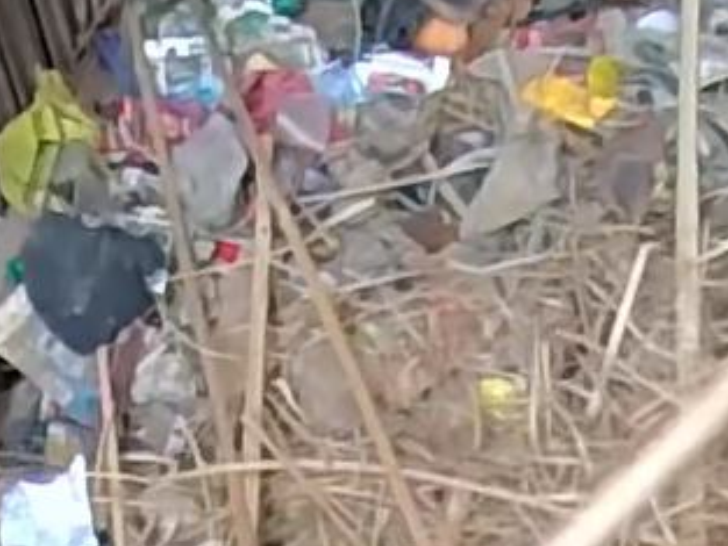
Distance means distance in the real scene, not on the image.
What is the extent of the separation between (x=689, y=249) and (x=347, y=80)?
36.4cm

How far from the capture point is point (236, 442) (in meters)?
0.995

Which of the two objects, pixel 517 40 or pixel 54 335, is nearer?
pixel 54 335

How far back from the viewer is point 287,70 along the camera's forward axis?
1269mm

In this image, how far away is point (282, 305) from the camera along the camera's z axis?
42.74 inches

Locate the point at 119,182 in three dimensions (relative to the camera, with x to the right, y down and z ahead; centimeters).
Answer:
(-20.4, -7.6, 115.5)

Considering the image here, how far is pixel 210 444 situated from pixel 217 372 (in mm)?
56

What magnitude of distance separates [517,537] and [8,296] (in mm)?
428

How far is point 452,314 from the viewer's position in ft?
3.459

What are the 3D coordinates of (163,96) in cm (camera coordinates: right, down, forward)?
(-18.0, -15.9, 123.9)

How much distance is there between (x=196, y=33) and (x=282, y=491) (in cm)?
49.2

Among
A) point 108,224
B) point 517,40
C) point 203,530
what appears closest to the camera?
point 203,530

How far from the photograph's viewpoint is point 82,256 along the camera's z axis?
108.5 centimetres

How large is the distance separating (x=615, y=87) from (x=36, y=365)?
55.6 cm

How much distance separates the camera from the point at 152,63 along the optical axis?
4.115 feet

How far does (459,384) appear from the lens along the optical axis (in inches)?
40.02

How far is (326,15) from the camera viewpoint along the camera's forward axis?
1.340 meters

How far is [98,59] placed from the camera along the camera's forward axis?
1286 millimetres

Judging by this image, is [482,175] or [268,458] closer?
[268,458]

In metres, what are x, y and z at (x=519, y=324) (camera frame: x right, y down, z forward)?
(0.119, 0.039, 1.033)

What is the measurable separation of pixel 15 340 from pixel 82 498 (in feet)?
0.454

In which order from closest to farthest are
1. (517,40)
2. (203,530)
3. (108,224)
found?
(203,530) → (108,224) → (517,40)

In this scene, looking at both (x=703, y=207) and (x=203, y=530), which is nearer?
(x=203, y=530)
